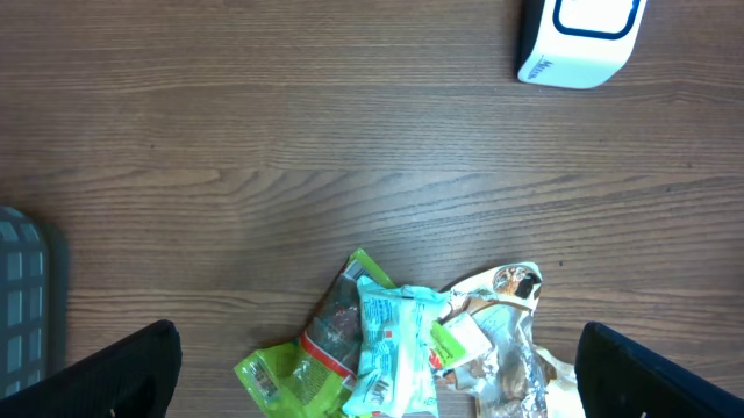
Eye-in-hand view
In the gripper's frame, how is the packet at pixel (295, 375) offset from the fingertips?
Go 69 millimeters to the left, 206 millimeters down and 164 millimeters forward.
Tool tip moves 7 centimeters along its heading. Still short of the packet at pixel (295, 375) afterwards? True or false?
true
